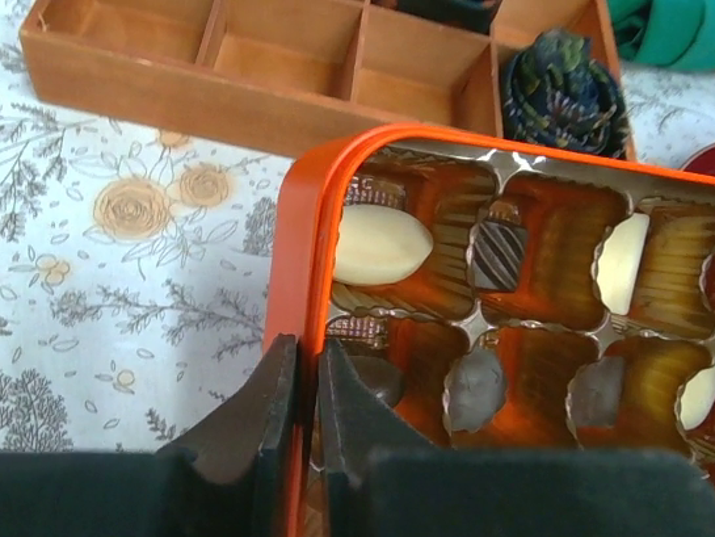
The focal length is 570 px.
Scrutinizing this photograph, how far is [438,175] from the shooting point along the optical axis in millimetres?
177

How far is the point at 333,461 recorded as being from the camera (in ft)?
0.236

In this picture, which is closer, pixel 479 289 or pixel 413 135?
pixel 413 135

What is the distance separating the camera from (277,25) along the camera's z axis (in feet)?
1.163

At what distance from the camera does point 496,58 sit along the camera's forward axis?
35.7cm

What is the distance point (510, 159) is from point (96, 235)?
212 millimetres

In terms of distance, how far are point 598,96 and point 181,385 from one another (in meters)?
0.284

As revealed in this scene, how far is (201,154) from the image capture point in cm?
32.0

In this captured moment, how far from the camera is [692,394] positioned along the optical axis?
207 millimetres

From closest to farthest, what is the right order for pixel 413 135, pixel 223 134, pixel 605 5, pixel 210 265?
pixel 413 135 < pixel 210 265 < pixel 223 134 < pixel 605 5

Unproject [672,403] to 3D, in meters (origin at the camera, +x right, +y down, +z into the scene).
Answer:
(0.112, 0.049, 0.208)

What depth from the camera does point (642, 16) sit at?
1.453ft

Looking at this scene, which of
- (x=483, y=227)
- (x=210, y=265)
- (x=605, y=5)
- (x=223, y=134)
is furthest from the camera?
(x=605, y=5)

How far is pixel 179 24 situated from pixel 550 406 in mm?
312

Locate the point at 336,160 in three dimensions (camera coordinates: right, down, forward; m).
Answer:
(-0.005, -0.026, 0.140)

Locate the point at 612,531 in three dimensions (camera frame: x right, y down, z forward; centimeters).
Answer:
(1.4, 1.5, 3.2)

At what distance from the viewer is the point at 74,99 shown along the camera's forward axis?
30.4 centimetres

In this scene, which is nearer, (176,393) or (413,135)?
(413,135)

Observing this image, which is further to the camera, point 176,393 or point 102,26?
point 102,26

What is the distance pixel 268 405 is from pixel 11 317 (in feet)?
0.697

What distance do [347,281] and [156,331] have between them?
135 mm

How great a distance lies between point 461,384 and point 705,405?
0.309ft

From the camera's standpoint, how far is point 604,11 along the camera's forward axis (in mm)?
411
